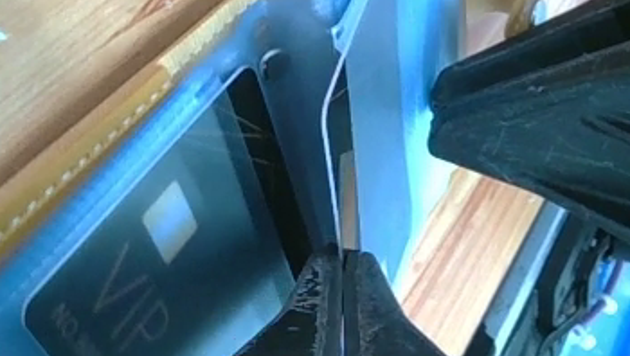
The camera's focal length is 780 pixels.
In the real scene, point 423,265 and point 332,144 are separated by 10 cm, point to point.
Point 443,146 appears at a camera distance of 18 cm.
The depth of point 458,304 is 28 cm.
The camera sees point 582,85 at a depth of 16 cm.
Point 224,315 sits 13 cm from the camera.
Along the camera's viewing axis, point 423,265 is 24 cm out.
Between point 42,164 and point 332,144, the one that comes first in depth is point 42,164.
